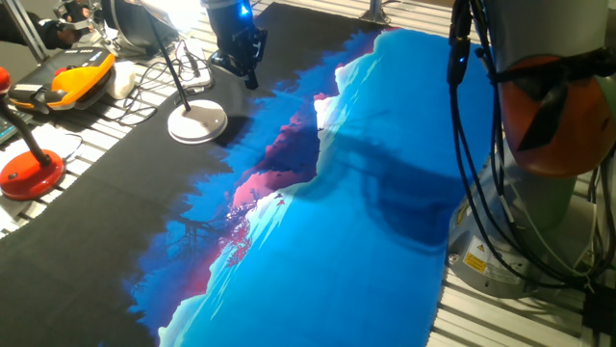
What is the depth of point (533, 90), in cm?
48.1
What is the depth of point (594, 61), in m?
0.452
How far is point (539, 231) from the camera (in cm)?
65.0
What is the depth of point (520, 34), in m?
0.475
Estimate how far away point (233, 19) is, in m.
0.712
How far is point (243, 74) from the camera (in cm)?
80.4
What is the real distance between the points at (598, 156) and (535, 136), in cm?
6.7
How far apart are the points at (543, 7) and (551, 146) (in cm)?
14.8
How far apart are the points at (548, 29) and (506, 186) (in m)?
0.275
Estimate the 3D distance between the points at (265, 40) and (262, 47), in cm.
1.5
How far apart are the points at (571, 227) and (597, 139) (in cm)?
23.3
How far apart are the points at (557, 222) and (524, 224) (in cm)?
4.6
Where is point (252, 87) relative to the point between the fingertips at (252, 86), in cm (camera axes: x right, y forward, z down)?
0.2, -1.5, 0.5
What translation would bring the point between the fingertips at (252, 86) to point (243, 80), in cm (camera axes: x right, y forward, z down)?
-1.5, -2.2, -0.6
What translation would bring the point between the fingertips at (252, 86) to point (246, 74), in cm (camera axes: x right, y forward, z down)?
-0.6, -3.3, -1.5
